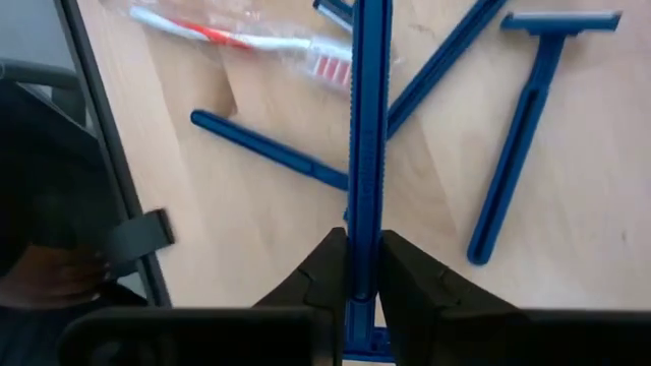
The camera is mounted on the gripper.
The spot at (591, 179) appears at a camera distance of 6 inches.
The spot at (355, 192) appears at a camera distance of 4 inches.
The spot at (560, 128) appears at a camera distance of 6 inches.
The spot at (130, 188) appears at a camera distance of 9 inches.
The spot at (56, 14) appears at a camera distance of 9 inches.
